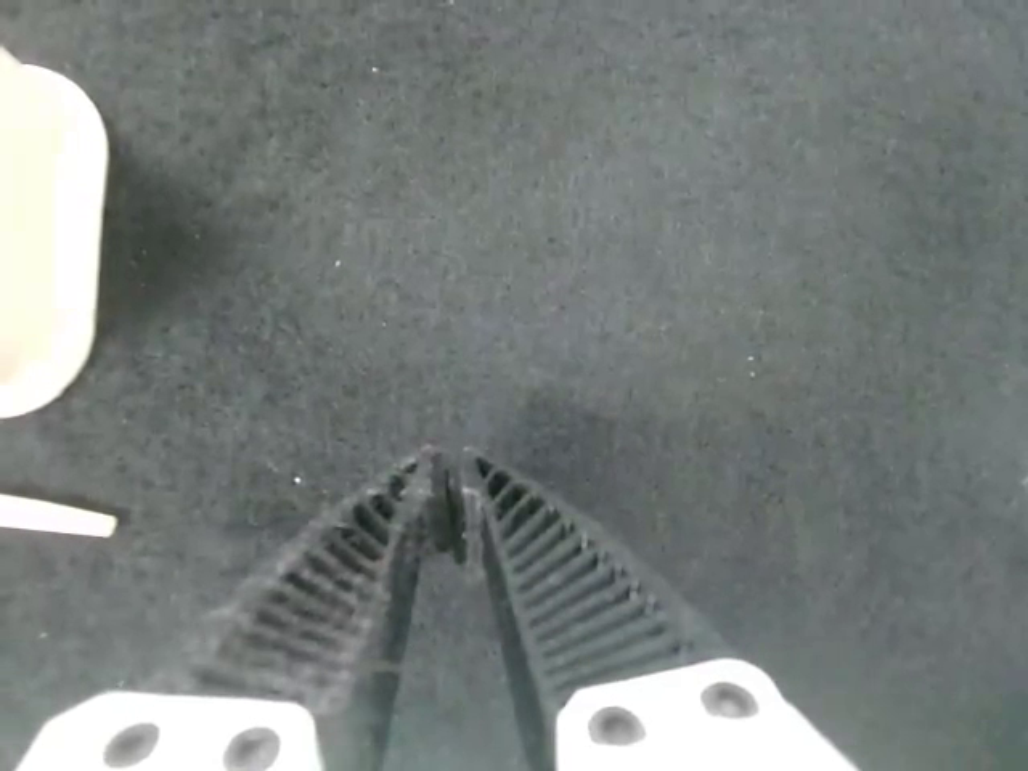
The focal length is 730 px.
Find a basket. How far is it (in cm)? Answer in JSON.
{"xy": [40, 241], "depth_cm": 14.3}
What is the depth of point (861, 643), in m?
0.144
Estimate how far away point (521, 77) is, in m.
0.153
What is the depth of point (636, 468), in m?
0.146
